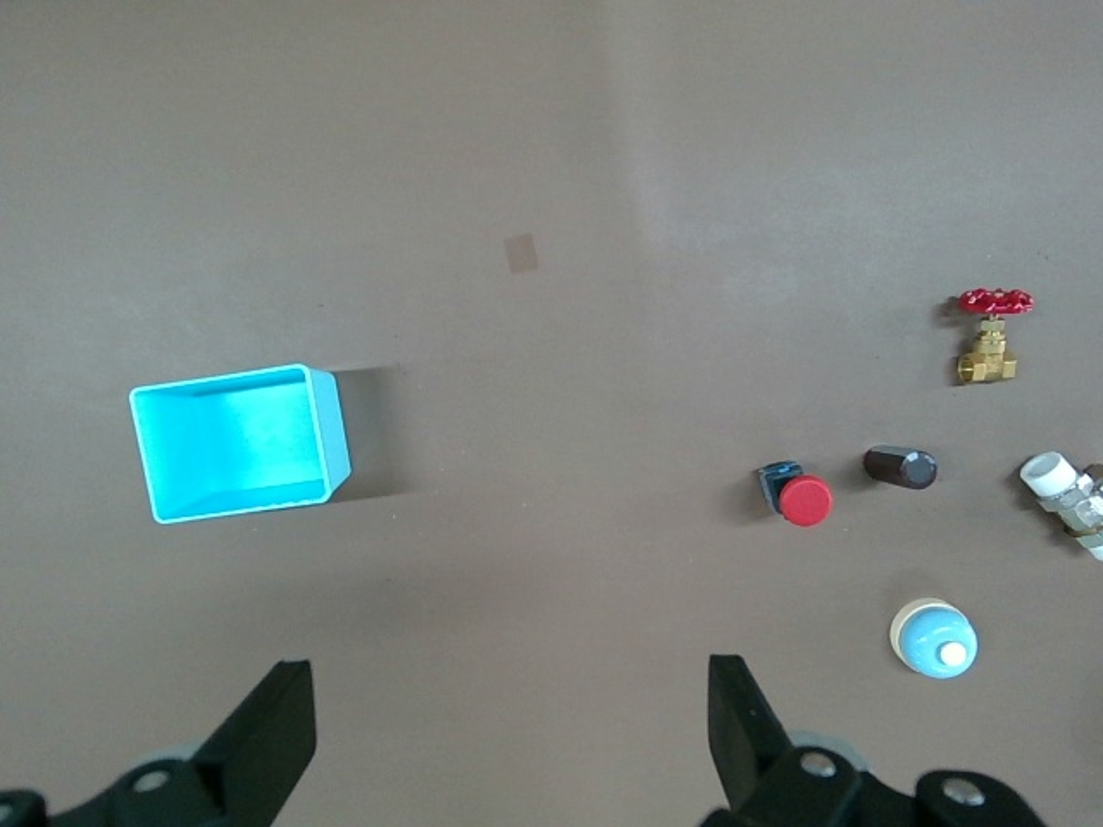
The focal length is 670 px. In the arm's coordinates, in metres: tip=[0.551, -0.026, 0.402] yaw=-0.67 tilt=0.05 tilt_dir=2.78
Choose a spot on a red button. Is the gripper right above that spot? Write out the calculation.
Red button: at (805, 495)
Spot straight below the gripper: (570, 443)
Error right in the image ≈ 0.176 m
Error up in the image ≈ -0.030 m
Image right, in the arm's axes = (cos(yaw), sin(yaw)) = (cos(-0.67), sin(-0.67)) = (0.784, -0.621)
Image up, in the arm's axes = (-sin(yaw), cos(yaw)) = (0.621, 0.784)
Move = error right · image right + error up · image up = 0.176 · (0.784, -0.621) + (-0.030) · (0.621, 0.784) = (0.119, -0.133) m
Goal = tip + move = (0.551, -0.026) + (0.119, -0.133) = (0.670, -0.159) m
Distance to move = √(0.119² + (-0.133)²) = 0.178 m
Lined up (within 0.02 m)? 0.178 ≥ 0.02, so no
